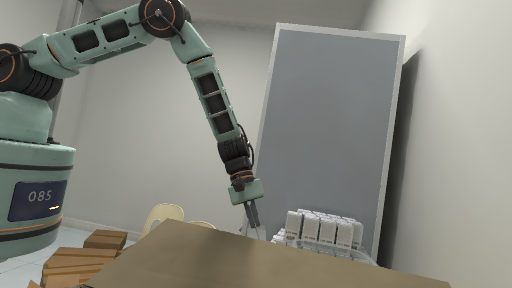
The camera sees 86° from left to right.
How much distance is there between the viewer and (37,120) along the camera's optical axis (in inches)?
27.84

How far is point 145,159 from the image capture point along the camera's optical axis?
9.975 feet

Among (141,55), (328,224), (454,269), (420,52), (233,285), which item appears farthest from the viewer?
(141,55)

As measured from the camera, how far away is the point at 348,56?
111.6cm

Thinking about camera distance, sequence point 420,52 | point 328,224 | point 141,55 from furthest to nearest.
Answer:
point 141,55 > point 420,52 > point 328,224

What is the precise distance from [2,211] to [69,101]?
9.453 ft

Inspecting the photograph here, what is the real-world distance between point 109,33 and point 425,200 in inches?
39.70

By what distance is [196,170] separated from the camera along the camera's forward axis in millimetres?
2961

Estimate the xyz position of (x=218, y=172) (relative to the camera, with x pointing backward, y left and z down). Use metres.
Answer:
(-2.931, 0.397, 0.302)

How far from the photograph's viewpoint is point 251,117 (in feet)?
9.67

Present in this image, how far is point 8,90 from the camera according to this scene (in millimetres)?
668

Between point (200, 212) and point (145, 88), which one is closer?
point (200, 212)

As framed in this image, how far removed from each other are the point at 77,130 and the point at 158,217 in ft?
6.85

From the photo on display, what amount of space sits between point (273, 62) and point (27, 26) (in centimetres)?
254.6

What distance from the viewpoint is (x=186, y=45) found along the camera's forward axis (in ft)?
2.20

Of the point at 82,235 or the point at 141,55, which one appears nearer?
the point at 82,235

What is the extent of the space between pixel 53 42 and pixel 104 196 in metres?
2.79

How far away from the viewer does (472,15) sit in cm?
76.9

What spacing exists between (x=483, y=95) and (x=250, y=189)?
0.61 m

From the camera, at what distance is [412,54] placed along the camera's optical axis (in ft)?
3.81

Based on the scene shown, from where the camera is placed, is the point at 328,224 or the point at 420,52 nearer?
the point at 328,224

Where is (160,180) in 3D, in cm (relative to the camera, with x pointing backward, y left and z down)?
(-299.7, 103.4, 39.5)

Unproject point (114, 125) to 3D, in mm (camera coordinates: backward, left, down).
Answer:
(-3122, 1596, -209)
